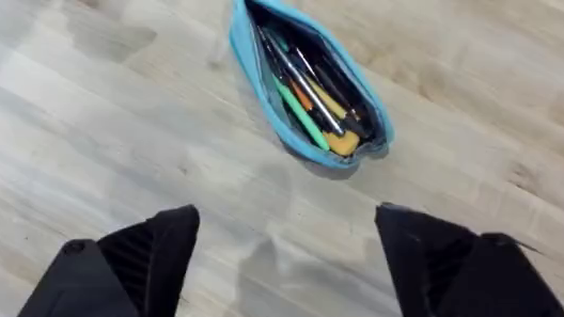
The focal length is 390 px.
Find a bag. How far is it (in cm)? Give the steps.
Position in the image: (266, 21)
Endpoints: (262, 107), (345, 52)
Size in the image = √((345 − 262)² + (107 − 52)²) = 100 px
Real size ≈ 9.7 cm
Depth = focal length × real size ÷ size in the image = 390 × 9.7 ÷ 100 = 37.8 cm
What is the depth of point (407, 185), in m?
0.45
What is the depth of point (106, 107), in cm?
46.2
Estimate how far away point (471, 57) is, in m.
0.47
